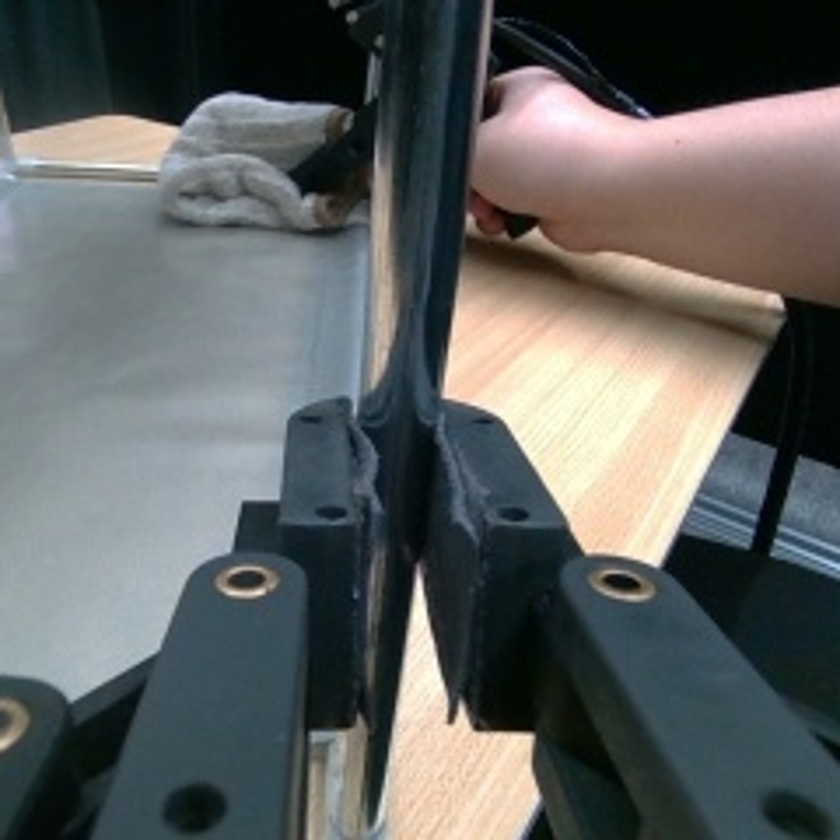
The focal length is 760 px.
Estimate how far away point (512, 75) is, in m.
0.40
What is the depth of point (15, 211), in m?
0.49
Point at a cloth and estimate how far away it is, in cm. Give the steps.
Pixel: (246, 141)
Edges: (261, 224), (266, 101)
Apparent size = √((266 − 261)² + (224 − 101)²) = 123 px
Real size ≈ 7.5 cm
Depth = focal length × real size ÷ apparent size = 760 × 7.5 ÷ 123 = 46.3 cm
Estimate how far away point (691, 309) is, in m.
0.41
